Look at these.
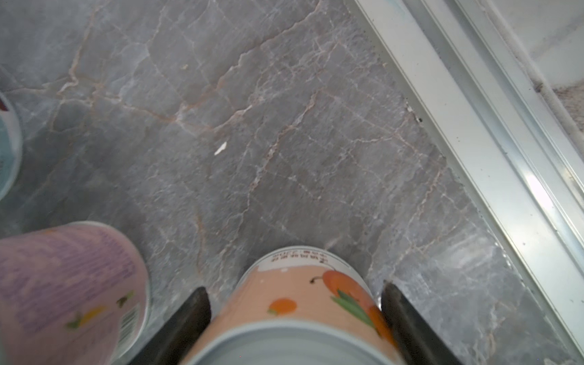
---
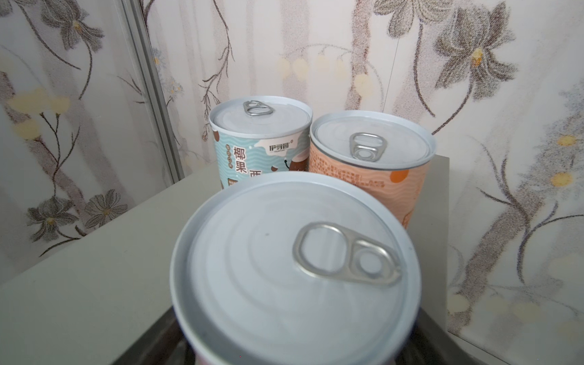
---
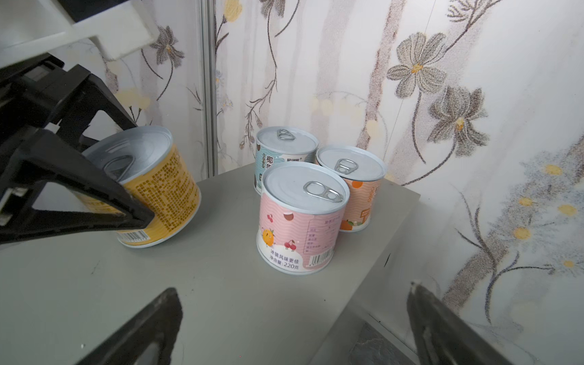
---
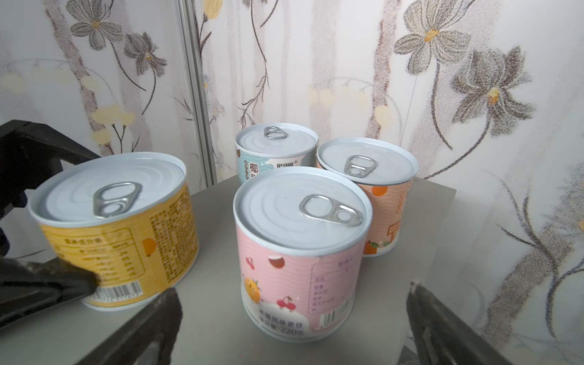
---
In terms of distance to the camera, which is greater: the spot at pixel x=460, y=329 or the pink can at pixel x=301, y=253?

the pink can at pixel x=301, y=253

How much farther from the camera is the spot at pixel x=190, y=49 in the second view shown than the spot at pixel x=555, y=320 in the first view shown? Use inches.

15.4 inches

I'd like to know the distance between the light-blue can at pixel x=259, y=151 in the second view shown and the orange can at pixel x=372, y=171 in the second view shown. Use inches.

about 2.7 inches

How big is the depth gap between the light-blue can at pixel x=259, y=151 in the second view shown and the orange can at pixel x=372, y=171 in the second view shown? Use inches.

about 1.1 inches

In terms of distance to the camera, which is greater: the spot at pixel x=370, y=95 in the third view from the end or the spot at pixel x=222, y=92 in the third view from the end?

the spot at pixel x=222, y=92 in the third view from the end

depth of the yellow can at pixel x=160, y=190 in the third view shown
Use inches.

about 6.8 inches

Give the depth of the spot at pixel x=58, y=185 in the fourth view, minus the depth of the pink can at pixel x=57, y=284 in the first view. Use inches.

1.7 inches

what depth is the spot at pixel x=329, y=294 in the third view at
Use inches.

about 7.3 inches

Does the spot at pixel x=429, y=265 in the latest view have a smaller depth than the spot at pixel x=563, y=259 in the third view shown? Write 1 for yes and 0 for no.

1

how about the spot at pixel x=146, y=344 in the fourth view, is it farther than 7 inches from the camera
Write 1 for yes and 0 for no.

0

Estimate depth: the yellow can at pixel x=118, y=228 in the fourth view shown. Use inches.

about 4.6 inches

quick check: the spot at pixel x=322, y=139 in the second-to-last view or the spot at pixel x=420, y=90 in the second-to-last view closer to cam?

the spot at pixel x=420, y=90 in the second-to-last view

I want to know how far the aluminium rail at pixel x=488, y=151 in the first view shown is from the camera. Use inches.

about 5.0 inches

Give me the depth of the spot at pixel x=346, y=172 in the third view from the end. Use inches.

about 4.9 inches

